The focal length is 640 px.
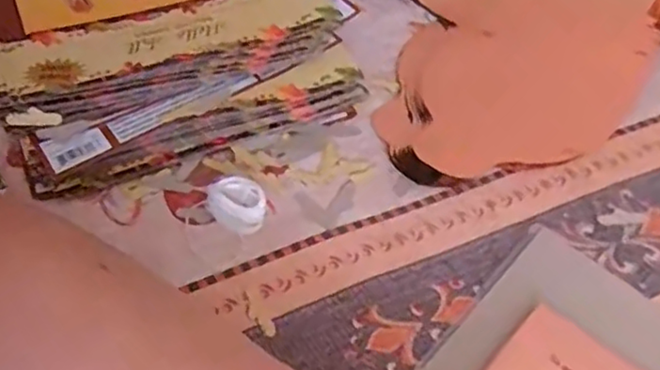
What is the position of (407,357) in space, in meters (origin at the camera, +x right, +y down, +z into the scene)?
(0.035, 0.079, 0.310)

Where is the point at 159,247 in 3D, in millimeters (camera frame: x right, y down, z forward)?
(-87, 32, 322)

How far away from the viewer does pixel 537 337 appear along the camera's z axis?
1.043 ft

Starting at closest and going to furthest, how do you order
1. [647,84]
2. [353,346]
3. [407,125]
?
[353,346] → [407,125] → [647,84]

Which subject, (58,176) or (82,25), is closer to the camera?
(58,176)

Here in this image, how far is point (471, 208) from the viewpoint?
368 mm

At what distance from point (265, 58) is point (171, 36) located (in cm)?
5.7

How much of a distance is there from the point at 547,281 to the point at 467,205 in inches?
2.21

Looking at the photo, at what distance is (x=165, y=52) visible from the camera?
0.355 meters

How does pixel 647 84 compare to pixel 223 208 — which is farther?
pixel 647 84

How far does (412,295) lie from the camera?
1.080 ft

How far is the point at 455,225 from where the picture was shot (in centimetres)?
36.0

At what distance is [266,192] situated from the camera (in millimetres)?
349

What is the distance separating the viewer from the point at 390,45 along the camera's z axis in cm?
45.5

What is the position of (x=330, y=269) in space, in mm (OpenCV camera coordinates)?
(-1, 43, 330)

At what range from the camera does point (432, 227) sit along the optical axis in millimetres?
357

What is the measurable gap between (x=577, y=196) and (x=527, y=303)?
0.274ft

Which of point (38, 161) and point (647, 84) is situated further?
point (647, 84)

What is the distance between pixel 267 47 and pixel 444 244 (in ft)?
0.490

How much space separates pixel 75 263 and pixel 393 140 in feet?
0.650

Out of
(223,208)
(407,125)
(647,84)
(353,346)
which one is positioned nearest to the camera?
(353,346)

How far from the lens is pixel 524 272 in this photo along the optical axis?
0.342 metres

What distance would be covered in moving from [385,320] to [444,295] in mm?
34
